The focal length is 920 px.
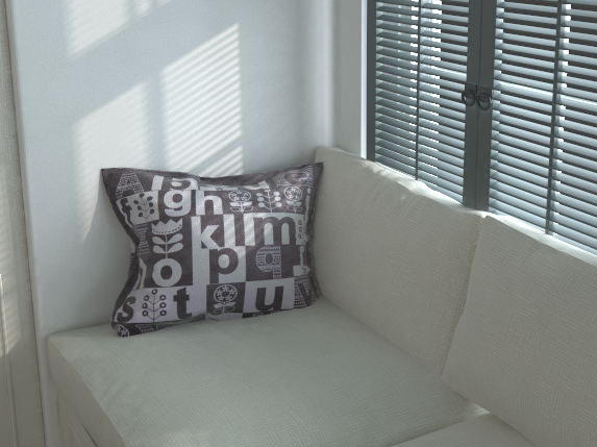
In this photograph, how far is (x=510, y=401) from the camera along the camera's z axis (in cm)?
165

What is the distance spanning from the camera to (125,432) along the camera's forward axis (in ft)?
5.76

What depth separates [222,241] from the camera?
212cm

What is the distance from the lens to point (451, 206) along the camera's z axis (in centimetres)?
191

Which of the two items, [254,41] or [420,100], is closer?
[420,100]

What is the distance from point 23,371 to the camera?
7.32 ft

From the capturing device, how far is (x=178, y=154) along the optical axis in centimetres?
222

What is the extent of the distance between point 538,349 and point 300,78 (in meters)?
1.02

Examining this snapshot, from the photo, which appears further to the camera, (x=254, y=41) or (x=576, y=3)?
(x=254, y=41)

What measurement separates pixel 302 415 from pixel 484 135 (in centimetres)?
65

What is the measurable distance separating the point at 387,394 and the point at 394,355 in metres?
0.15

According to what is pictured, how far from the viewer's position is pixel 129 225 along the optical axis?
7.09 ft

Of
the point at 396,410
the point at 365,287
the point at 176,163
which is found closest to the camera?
the point at 396,410

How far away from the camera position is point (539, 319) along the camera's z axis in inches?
62.6

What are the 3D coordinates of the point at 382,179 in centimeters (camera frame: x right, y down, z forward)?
(19, -10, 211)

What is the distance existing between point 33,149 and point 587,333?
4.07ft

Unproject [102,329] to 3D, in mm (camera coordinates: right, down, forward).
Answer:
(-445, 240, 2157)

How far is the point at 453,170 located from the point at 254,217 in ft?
1.59

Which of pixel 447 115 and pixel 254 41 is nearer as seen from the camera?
pixel 447 115

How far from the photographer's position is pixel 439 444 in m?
1.67

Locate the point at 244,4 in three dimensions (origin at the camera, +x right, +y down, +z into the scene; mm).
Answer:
(-130, -523, 2191)

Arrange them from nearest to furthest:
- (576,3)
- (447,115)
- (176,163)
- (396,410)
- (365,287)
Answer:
(576,3)
(396,410)
(447,115)
(365,287)
(176,163)

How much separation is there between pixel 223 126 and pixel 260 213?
25cm
